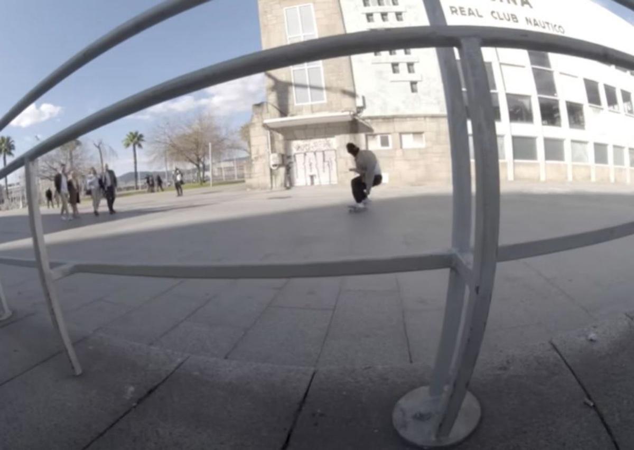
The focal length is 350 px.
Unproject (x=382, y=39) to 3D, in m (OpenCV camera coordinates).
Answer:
(0.18, -0.52, 0.98)

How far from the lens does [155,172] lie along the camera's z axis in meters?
16.4

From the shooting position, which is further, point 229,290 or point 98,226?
point 98,226

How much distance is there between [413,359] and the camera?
6.20ft

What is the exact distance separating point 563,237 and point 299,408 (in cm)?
129

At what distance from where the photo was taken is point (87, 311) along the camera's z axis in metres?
2.79

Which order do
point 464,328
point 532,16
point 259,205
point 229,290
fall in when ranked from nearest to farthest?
point 464,328
point 229,290
point 532,16
point 259,205

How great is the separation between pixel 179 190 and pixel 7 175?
1381 centimetres

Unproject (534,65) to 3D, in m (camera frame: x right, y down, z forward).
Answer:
(2.57, -1.89, 4.10)

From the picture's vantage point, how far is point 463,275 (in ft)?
3.92

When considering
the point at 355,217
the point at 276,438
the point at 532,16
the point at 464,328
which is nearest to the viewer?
the point at 464,328

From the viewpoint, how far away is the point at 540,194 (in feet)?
26.6

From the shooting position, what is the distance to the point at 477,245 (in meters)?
1.04

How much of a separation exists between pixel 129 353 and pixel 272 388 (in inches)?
37.7

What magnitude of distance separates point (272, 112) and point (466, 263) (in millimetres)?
3224

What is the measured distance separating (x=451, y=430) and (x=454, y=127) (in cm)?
113

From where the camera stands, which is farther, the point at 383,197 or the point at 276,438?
the point at 383,197

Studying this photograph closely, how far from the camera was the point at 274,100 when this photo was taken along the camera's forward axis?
3295mm

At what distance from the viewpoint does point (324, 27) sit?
9.54 ft

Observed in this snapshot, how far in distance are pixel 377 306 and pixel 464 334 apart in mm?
1593

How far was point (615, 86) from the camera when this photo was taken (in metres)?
4.71

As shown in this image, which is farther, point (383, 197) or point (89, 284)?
point (383, 197)

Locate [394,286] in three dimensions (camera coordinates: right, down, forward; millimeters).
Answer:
(687, 542, 3080)
